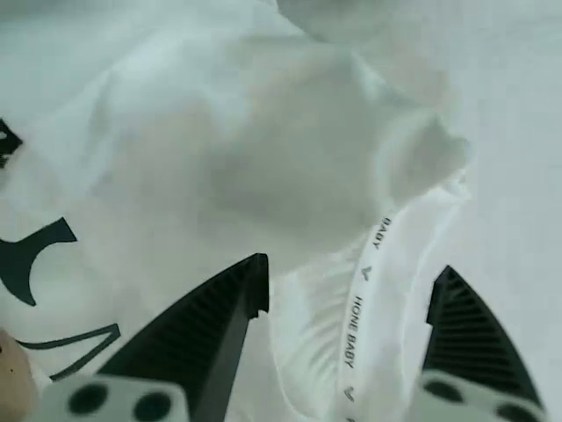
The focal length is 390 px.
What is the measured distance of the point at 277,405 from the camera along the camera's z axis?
164 millimetres

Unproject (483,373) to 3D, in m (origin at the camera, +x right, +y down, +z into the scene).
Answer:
(0.040, 0.033, 0.081)

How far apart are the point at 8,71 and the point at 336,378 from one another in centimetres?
16.4

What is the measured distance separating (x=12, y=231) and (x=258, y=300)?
0.096 metres

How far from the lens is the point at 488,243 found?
0.161 m

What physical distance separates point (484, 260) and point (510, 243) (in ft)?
0.041

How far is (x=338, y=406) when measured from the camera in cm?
16.2

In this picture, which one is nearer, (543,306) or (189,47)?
(189,47)

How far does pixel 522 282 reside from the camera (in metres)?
0.165

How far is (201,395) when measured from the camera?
7.9 centimetres

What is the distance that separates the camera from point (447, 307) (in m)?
0.100

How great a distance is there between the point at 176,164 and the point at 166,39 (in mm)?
44

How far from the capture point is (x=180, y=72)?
0.461ft

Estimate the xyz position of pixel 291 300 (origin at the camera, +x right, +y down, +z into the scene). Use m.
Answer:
(0.001, 0.035, 0.155)

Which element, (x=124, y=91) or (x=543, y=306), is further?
(x=543, y=306)

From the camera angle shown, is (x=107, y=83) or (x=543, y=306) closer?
(x=107, y=83)

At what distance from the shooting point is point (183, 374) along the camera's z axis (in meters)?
0.082

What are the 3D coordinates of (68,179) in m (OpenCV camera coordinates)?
(-0.080, -0.011, 0.144)

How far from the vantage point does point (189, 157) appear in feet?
0.476

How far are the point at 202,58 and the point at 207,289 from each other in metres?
0.083
